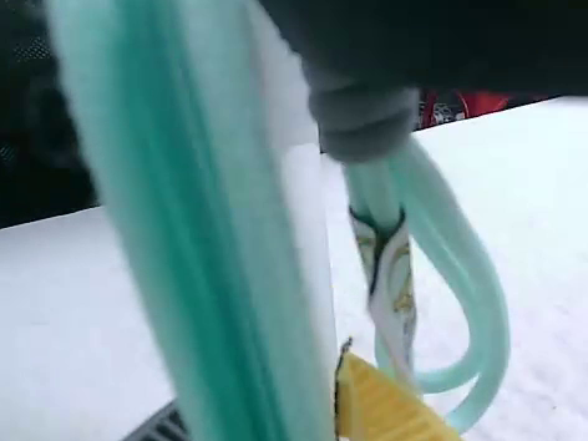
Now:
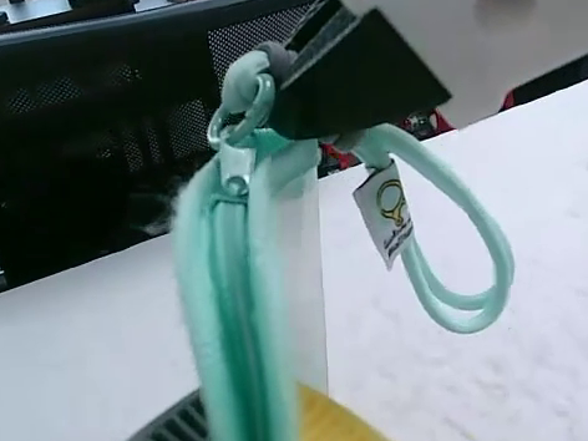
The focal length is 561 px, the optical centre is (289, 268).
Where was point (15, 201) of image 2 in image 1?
[13, 140]
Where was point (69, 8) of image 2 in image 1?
out of view
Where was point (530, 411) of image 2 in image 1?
[581, 431]
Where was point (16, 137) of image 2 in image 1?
[21, 66]
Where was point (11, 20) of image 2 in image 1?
out of view
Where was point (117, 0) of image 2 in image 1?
out of view
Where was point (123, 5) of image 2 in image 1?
out of view
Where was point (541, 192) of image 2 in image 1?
out of view
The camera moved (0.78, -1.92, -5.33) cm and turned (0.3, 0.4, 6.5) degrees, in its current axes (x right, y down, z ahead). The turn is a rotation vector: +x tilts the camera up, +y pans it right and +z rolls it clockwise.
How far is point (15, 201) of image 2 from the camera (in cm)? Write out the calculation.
Same point in image 1: (13, 140)
Lens distortion: small
Corrected for the turn = (13, 140) rotated by (-0.3, -0.4, -6.5) degrees = (-4, 175)
Disparity in y = 175 - 201 = -26 px
Pixels from centre = 175 - 268 = -93 px
Depth = (focal length × move down - pixels from centre × move ahead) / disparity = (561 × (-1.92) - (-93) × (-5.33)) / (-26) = (-1077.12 - 495.69) / (-26) = -1572.81 / (-26) = 60.5 cm
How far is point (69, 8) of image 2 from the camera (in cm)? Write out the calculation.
Same point in image 1: out of view, so can't triangulate
Depth ≈ 106.7 cm
